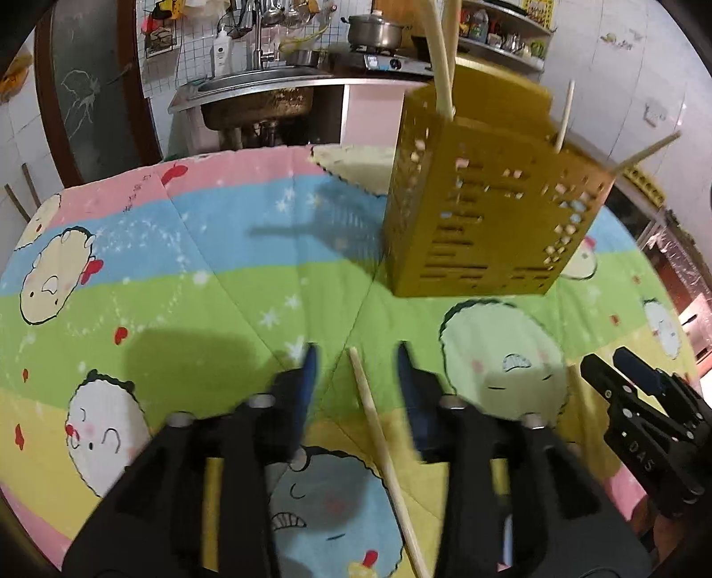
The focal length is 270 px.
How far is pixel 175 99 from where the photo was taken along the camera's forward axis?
0.64 m

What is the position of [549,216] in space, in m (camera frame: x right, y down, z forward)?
(0.128, -0.044, 0.145)

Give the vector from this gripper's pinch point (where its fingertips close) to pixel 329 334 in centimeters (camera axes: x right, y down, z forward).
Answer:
(-1.7, -0.3, 4.0)

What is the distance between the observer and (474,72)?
0.14 metres

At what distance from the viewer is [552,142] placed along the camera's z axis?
0.17m

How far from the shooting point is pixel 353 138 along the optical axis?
1.02 meters

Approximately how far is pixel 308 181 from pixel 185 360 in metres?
0.20

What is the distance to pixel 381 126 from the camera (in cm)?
104.2

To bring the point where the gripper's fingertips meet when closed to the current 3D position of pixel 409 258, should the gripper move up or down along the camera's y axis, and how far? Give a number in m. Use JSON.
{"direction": "up", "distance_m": 0.050}

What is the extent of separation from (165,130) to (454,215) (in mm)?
1512

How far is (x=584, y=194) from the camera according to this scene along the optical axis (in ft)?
0.43

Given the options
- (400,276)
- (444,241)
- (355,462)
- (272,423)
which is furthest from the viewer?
(400,276)

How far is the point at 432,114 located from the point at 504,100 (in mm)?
102

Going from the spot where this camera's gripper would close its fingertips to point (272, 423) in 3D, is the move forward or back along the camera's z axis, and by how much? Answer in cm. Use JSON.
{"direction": "back", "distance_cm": 5.7}

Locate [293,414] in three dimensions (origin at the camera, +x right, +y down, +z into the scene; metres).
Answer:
(-0.019, 0.040, 0.076)

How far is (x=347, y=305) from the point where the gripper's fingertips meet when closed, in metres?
0.06

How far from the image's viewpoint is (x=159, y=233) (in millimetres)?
209

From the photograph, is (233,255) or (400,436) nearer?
(400,436)

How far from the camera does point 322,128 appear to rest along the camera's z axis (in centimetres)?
105.7

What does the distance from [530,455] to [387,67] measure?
1.22m

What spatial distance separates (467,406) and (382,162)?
11.44 inches

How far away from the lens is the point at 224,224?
0.727ft

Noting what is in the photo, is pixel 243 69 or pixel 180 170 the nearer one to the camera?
pixel 180 170

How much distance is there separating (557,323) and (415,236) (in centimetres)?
15.8

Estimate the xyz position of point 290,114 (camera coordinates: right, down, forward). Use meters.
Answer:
(-0.244, -0.633, 0.870)

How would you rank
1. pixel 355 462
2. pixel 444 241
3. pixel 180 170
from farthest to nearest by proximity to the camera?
pixel 180 170 > pixel 444 241 > pixel 355 462

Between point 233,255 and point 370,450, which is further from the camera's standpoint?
point 233,255
